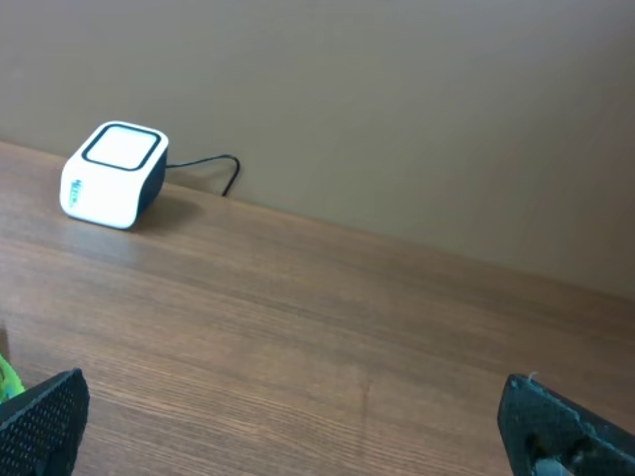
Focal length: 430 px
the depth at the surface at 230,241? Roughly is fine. 51 centimetres.
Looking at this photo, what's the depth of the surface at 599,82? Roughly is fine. 53 centimetres.
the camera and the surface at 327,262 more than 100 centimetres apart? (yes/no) No.
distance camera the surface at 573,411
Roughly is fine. 8 centimetres.
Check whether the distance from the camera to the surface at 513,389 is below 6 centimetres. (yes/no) No.
